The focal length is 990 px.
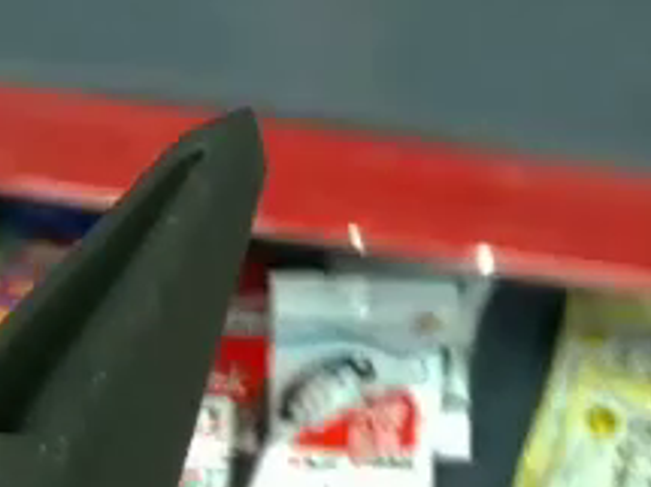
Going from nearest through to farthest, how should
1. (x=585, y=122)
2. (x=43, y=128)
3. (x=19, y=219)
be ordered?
(x=585, y=122) → (x=43, y=128) → (x=19, y=219)

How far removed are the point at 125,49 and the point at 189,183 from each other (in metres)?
0.296

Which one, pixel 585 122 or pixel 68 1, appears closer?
pixel 585 122

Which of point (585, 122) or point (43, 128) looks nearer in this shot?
point (585, 122)

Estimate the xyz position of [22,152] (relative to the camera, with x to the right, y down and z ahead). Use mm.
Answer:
(-103, -33, 388)

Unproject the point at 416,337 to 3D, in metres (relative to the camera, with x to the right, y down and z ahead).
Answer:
(0.068, 0.069, 0.738)

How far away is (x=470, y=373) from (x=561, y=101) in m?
0.446

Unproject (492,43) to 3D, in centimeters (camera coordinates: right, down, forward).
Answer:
(6.3, -7.6, 37.5)

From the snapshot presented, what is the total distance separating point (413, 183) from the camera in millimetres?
336

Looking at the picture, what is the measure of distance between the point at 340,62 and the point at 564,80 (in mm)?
84

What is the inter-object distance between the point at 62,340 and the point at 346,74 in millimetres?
282

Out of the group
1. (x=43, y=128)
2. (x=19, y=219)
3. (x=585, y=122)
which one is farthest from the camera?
(x=19, y=219)

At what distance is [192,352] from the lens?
0.362 ft

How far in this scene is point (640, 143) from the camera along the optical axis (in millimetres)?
318

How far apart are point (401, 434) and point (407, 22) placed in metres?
0.377

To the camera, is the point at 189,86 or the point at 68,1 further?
the point at 68,1

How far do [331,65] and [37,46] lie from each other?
0.112 m

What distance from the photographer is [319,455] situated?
27.65 inches

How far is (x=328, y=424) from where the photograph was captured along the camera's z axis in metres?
0.707

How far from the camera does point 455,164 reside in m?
0.328

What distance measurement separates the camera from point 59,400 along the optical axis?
0.089 metres

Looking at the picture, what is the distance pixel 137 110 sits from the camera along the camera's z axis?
367 millimetres

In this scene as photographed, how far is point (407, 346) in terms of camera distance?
735mm
